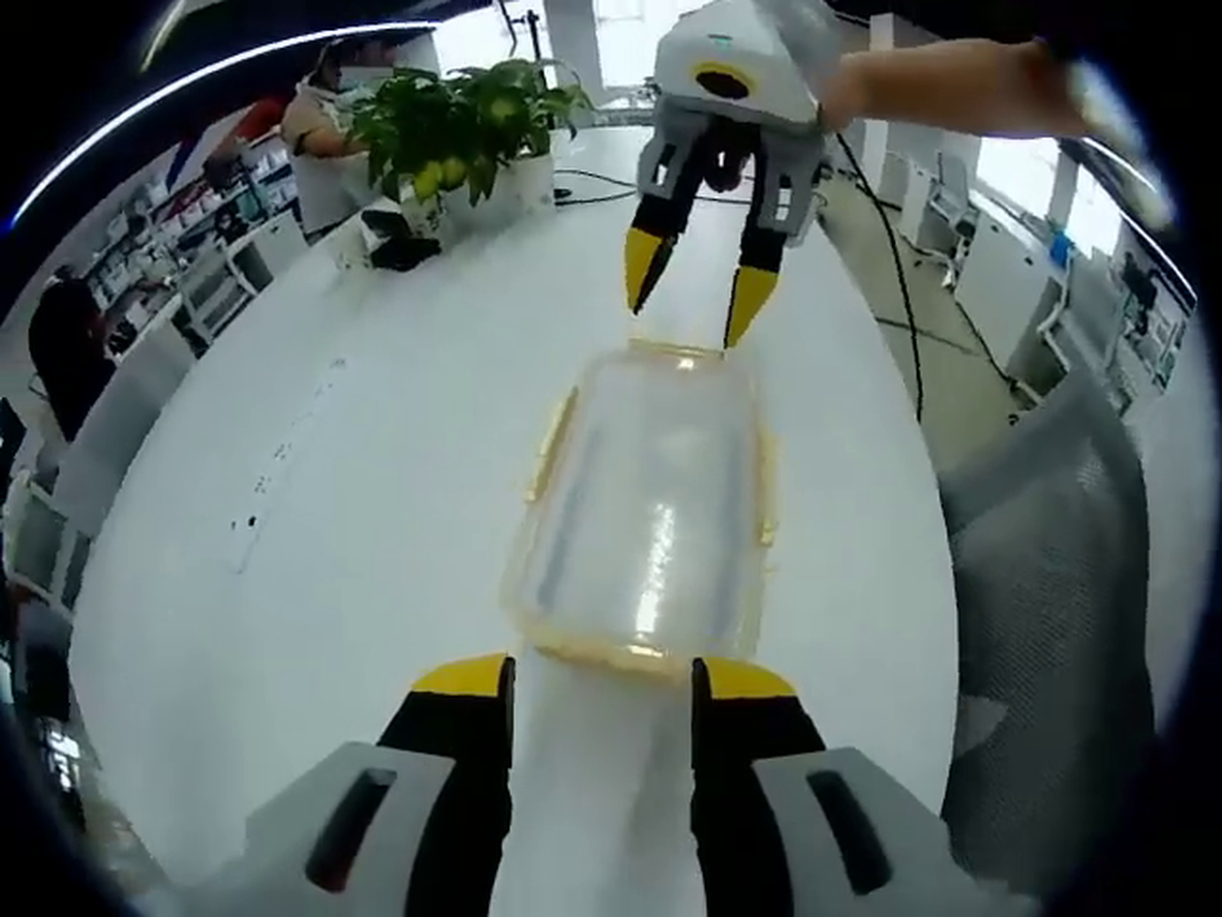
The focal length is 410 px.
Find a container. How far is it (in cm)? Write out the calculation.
Location: (646, 526)
Edges: (531, 487), (774, 527)
Size in pixels = sqrt((774 - 531)^2 + (527 - 487)^2) = 246 px
Actual size ≈ 16.3 cm
Distance = focal length * actual size / size in pixels = 410 * 16.3 / 246 = 27.2 cm
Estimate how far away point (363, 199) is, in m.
0.883
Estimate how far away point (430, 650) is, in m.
0.213
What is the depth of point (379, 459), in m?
0.298
